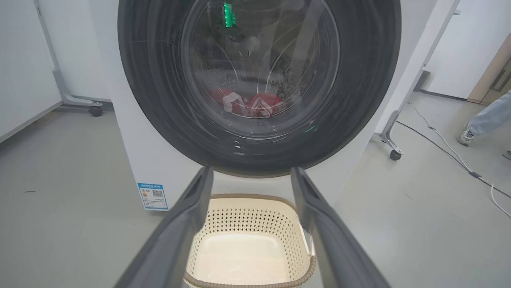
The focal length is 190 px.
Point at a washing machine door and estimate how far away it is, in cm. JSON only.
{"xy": [367, 80], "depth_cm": 34.1}
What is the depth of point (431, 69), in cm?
250.4
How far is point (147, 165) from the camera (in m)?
0.474
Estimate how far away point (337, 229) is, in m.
0.065
